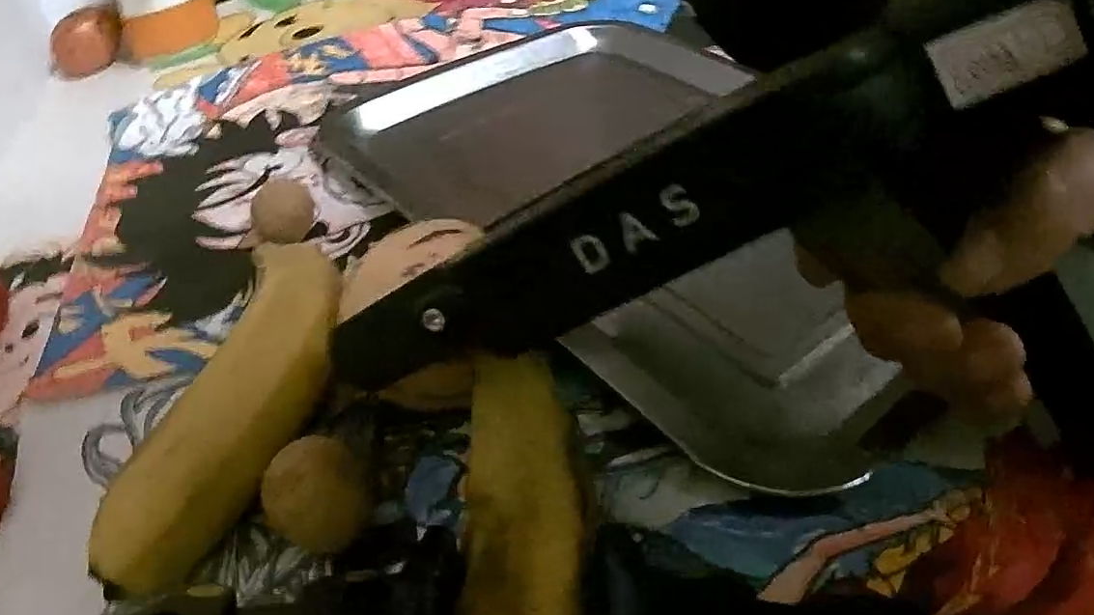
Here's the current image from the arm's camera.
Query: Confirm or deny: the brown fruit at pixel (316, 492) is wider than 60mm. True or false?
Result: false
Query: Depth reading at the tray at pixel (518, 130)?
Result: approx. 330mm
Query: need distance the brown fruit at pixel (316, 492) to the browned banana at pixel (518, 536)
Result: approx. 55mm
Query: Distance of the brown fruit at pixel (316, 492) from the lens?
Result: approx. 160mm
